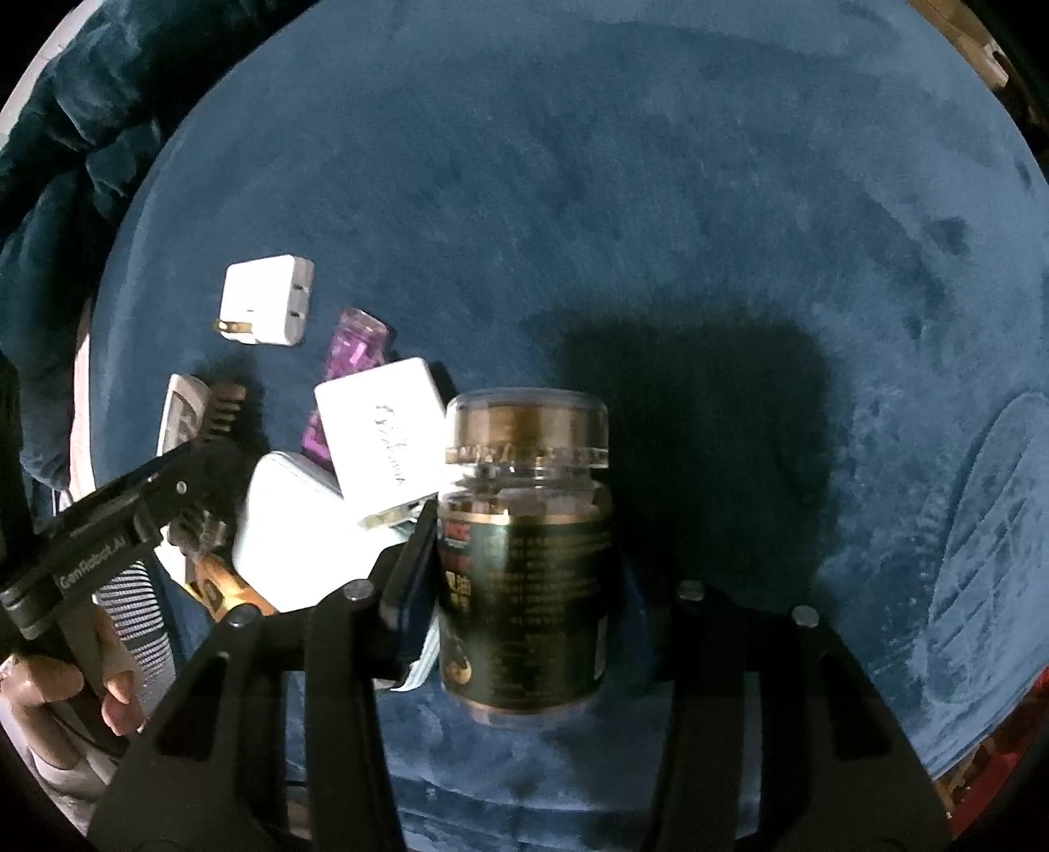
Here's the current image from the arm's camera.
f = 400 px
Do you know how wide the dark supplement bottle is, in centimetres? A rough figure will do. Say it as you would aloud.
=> four centimetres
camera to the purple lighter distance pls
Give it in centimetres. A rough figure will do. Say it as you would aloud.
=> fifteen centimetres
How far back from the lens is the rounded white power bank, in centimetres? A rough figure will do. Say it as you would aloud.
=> thirteen centimetres
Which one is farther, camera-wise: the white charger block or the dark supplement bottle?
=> the white charger block
